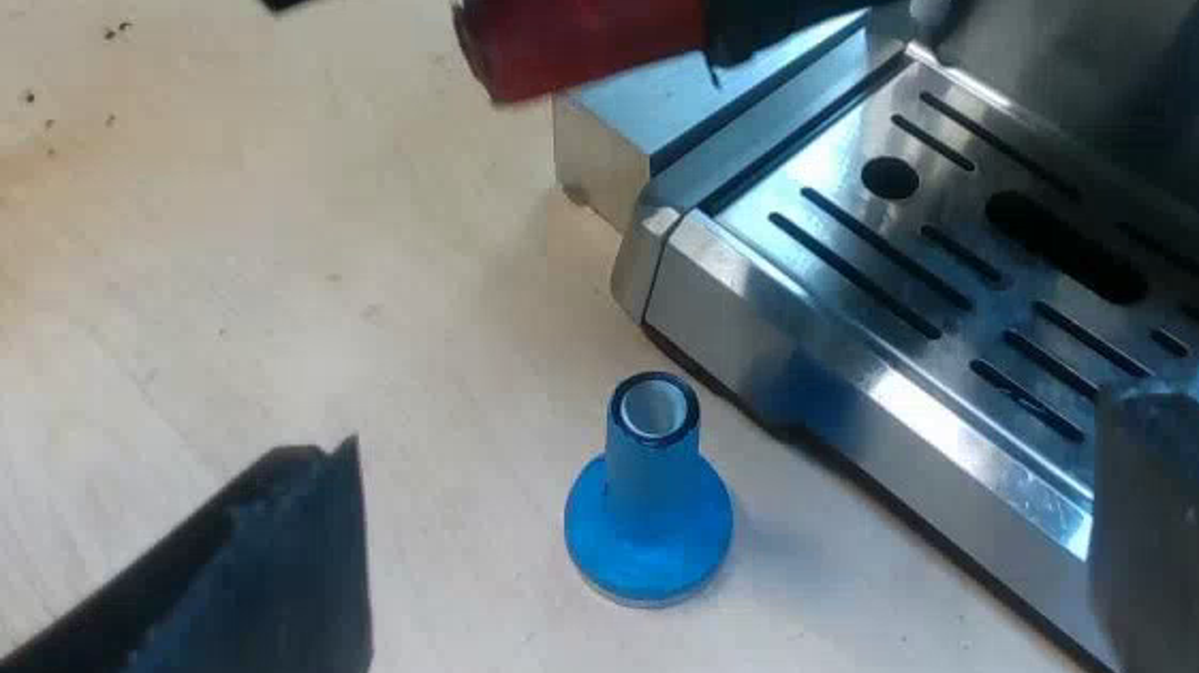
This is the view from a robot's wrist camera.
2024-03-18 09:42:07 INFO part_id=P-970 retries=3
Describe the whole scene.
A shiny metal machine with a slotted drip tray sits on a pale wooden surface, with a blue, round-based object standing next to it. A blurry red and black object hangs into view at the top, and dark gripper fingers show at the lower left and right edges. A few dark specks are scattered on the wood at the upper left.
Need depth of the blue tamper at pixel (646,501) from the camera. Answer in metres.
I'd estimate 0.361 m.
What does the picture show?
A blue tamper-like object stands on a pale wooden surface beside a stainless-steel machine with a slotted drip tray.
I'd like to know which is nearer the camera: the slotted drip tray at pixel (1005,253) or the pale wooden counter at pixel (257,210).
The slotted drip tray, by the look of it.
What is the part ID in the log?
P-970
